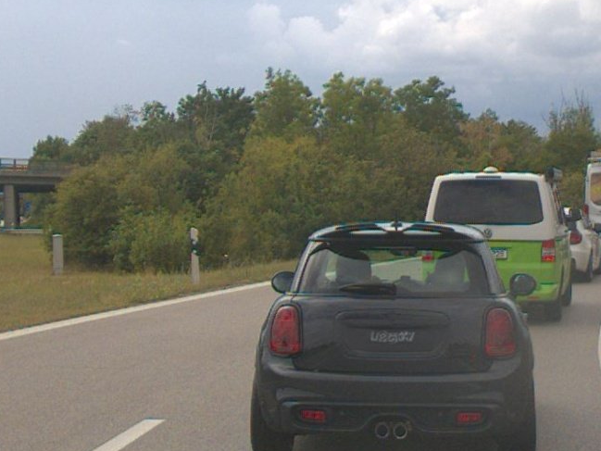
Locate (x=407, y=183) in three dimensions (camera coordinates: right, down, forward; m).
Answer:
(4.18, -1.54, 57.91)

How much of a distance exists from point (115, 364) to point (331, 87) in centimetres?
5354

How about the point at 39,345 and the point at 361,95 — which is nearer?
the point at 39,345

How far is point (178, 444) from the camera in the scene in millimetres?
9807

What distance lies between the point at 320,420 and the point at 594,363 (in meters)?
6.83

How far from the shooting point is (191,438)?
1004 cm

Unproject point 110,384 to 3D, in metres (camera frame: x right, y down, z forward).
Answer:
(-1.63, 1.31, 13.00)

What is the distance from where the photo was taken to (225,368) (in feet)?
47.6

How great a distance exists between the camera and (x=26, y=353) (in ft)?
51.8

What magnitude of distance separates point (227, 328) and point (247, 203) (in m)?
31.6

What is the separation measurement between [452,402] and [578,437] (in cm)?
191

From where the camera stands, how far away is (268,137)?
67270mm

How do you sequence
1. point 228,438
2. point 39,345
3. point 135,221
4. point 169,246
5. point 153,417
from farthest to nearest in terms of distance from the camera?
1. point 135,221
2. point 169,246
3. point 39,345
4. point 153,417
5. point 228,438

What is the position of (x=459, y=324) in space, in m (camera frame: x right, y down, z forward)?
(0.92, 0.55, 8.64)

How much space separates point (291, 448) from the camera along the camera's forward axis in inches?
351

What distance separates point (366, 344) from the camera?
869 centimetres

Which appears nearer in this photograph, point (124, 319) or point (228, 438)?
point (228, 438)

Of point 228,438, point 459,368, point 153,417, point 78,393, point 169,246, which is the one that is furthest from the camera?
point 169,246

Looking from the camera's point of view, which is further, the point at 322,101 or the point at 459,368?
the point at 322,101

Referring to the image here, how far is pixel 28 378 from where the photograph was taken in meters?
13.6

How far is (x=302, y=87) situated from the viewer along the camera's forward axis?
70.6 meters

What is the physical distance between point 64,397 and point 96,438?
215 cm

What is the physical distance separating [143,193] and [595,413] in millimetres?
46507
